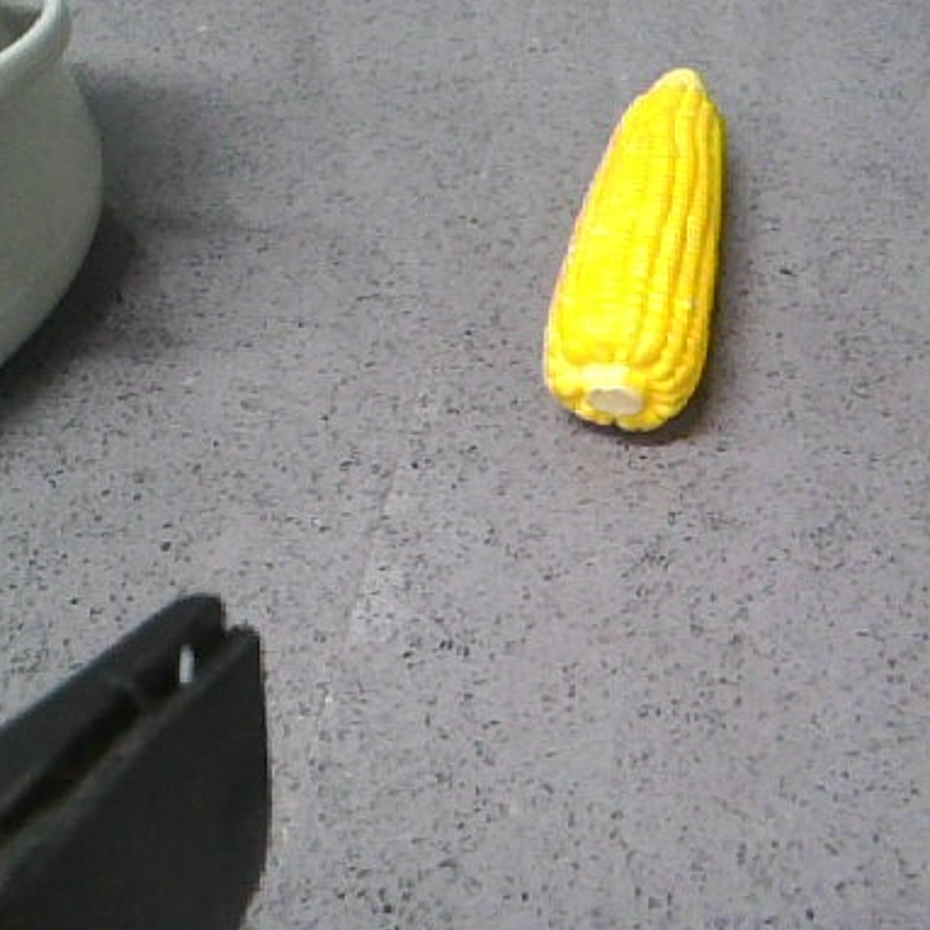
**Depth estimate for the corn at <625, 346>, please. Give it in m.**
~0.356 m

**Verify: width of the corn at <625, 346> > 0.02 m?**
yes

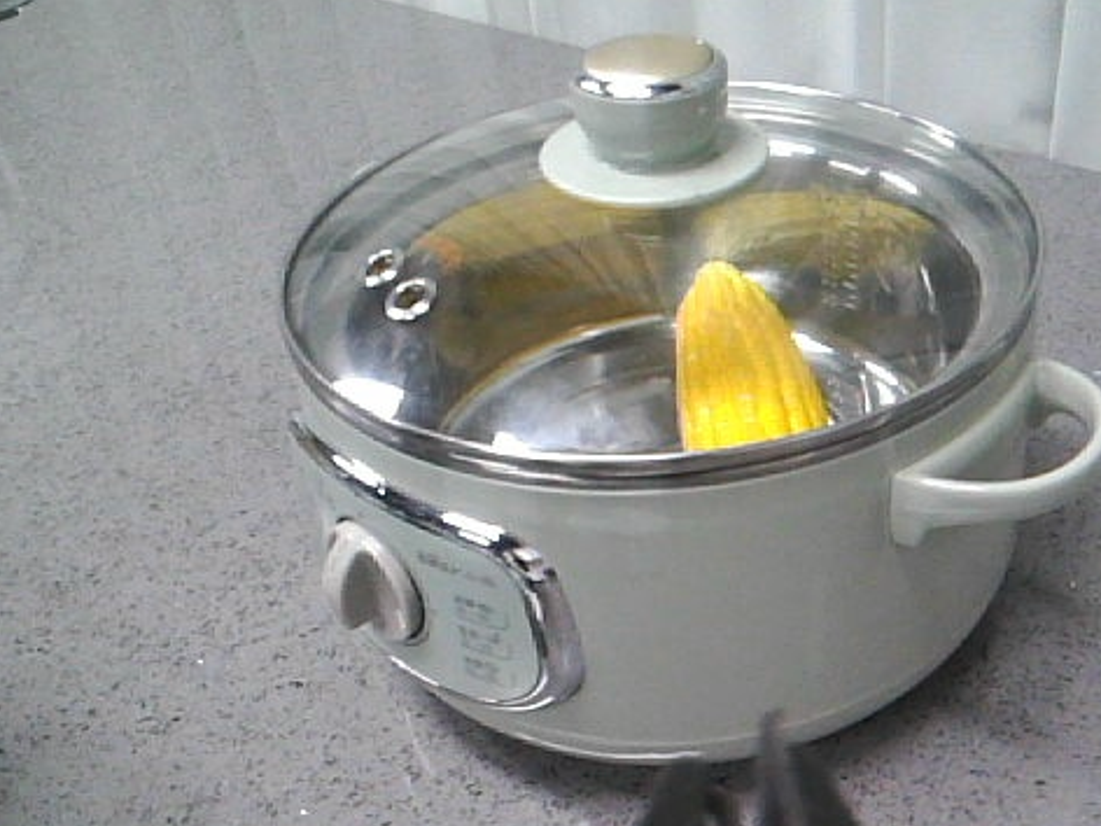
**Depth estimate for the corn at <745, 383>, please. Give it in m.**
~0.388 m

**Verify: width of the pot at <612, 593> > 0.2 m?**
yes

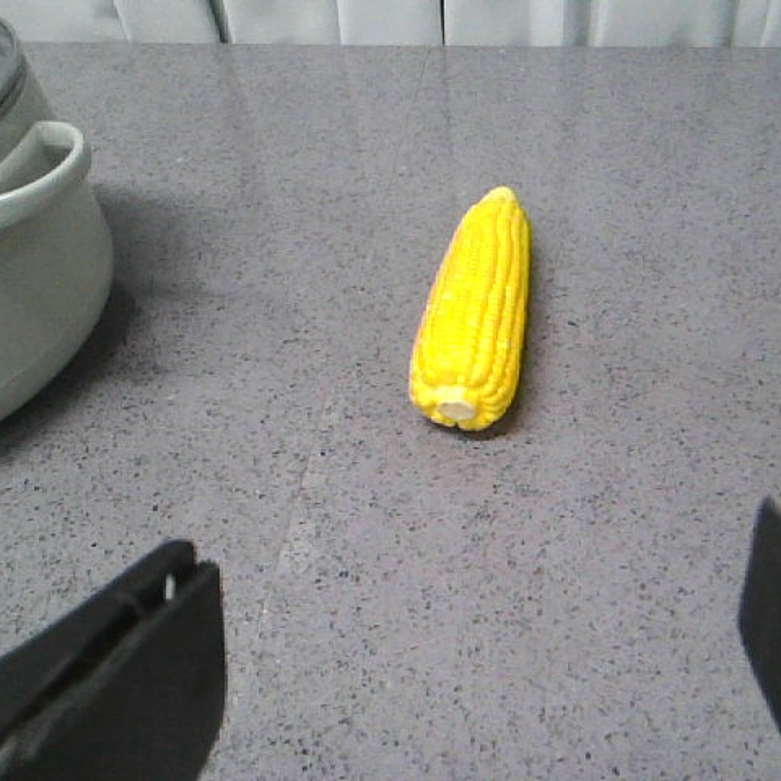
**Depth estimate for the pot at <28, 231>, please. Give it in m.**
~0.351 m

